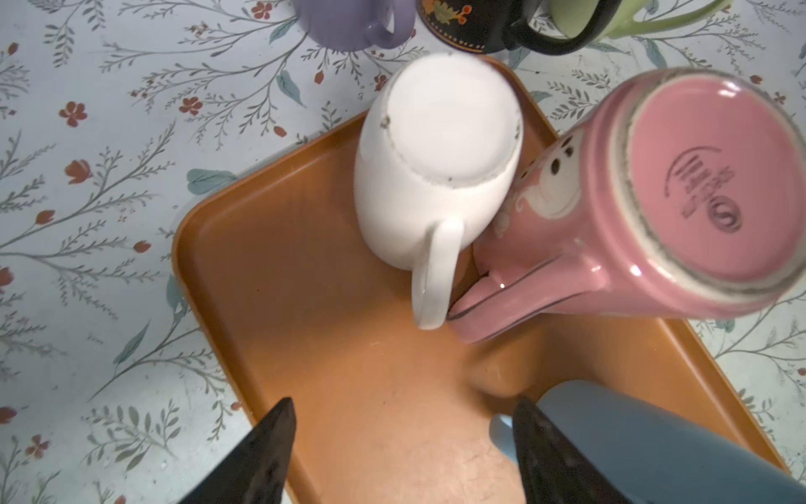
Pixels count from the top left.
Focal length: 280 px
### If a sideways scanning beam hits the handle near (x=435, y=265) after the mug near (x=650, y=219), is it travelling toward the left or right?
left

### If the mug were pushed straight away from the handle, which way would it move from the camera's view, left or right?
right

